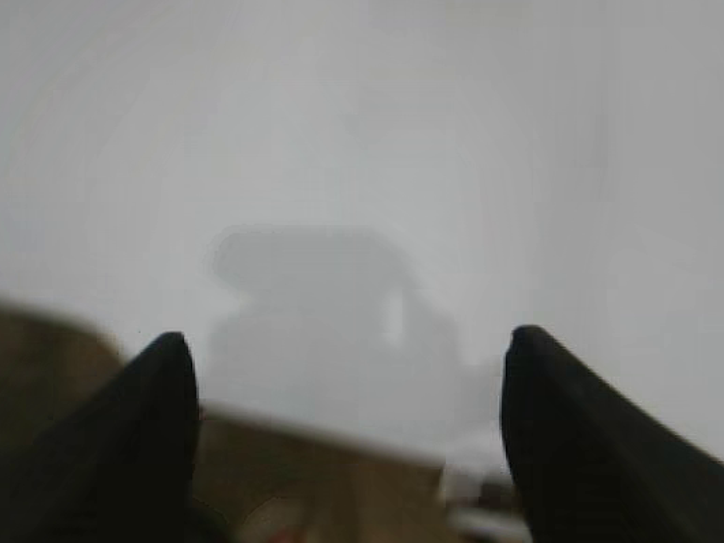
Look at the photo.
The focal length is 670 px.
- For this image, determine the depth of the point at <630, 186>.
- 0.373 m.
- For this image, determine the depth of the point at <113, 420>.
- 0.088 m.
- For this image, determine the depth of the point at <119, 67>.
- 0.369 m.
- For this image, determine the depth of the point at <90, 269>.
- 0.336 m.
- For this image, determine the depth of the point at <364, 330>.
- 0.338 m.
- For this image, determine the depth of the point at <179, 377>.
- 0.106 m.
